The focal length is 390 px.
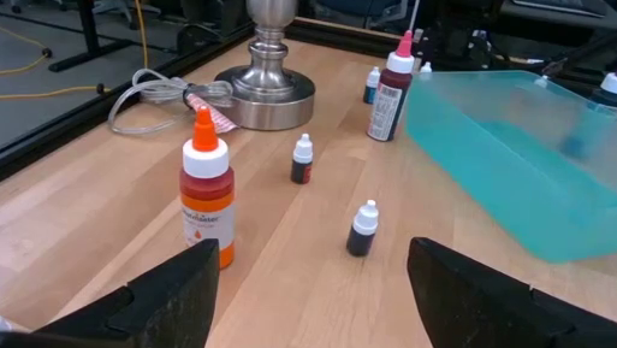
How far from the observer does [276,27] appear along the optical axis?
436 millimetres

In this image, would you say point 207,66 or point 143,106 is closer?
point 143,106

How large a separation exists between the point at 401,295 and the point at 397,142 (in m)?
0.228

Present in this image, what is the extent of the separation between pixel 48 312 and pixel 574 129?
1.903ft

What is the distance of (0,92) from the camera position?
2306mm

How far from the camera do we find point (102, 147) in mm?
388

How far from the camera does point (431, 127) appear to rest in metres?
0.450

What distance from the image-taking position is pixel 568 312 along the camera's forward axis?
67mm

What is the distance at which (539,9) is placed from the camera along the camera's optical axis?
891mm

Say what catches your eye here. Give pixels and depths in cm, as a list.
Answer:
- orange-topped bottle (205, 198): 23.6 cm

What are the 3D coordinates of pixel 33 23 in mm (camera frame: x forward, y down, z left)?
(3395, -1367, 2501)

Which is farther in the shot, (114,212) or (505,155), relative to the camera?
(505,155)

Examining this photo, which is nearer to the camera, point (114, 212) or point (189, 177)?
point (189, 177)

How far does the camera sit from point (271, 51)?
448mm

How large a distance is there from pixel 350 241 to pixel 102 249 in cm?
18.8

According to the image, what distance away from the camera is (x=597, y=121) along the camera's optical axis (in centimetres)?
48.2

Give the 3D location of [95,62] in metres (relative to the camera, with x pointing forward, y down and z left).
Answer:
(2.897, -0.858, 1.632)

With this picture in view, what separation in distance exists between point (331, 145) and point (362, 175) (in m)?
0.063
